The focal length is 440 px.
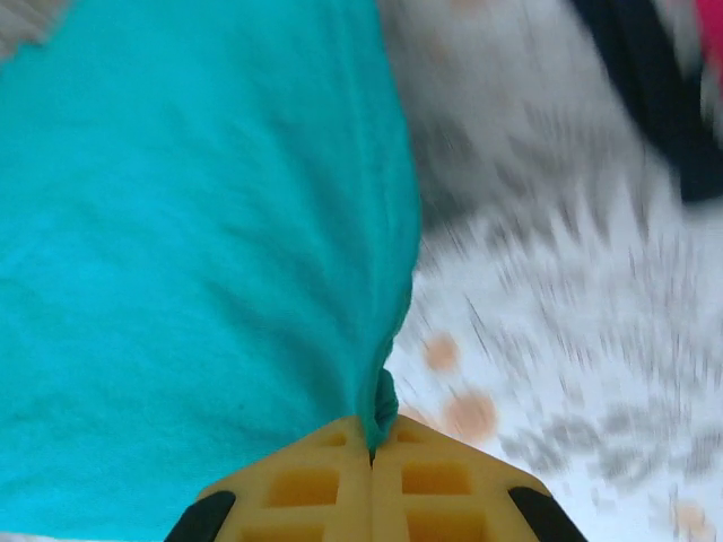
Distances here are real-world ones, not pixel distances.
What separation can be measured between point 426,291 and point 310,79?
14.2 centimetres

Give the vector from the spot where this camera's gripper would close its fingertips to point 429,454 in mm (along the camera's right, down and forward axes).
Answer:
(10, -5, -21)

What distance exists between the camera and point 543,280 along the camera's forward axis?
24.1 cm

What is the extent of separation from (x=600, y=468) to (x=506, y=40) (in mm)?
253

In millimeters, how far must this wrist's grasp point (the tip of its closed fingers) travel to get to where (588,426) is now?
172

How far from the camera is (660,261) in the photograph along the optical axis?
21.9cm

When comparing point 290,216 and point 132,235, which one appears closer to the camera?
point 290,216

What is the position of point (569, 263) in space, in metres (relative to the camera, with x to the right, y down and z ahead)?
(0.111, -0.004, 0.237)

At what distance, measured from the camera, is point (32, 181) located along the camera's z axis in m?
0.30

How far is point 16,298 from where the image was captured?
0.30 meters

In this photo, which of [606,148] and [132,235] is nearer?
[606,148]

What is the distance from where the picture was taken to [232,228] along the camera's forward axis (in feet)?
0.88

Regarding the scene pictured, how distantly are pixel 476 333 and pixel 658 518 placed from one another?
0.384 ft

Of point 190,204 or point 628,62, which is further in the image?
point 190,204

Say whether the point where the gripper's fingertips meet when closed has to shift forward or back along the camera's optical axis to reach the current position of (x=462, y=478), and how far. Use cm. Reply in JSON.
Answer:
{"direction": "back", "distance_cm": 2.2}

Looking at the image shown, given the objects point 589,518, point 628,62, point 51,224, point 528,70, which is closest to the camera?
point 589,518

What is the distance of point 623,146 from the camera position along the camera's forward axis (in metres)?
0.24

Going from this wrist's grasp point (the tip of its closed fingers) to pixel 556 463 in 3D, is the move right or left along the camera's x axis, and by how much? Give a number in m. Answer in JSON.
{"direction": "right", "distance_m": 0.096}

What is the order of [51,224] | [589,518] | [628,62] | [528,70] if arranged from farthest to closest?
[51,224], [528,70], [628,62], [589,518]

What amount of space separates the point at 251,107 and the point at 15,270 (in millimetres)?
207

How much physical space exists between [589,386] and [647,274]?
64 mm

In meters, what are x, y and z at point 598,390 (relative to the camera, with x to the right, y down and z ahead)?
(0.117, 0.060, 0.220)

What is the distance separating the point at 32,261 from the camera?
0.998 ft

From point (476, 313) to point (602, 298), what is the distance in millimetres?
66

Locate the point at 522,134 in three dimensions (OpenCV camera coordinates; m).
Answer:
(0.094, -0.081, 0.262)

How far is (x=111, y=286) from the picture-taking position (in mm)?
290

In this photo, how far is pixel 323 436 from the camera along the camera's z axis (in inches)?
3.21
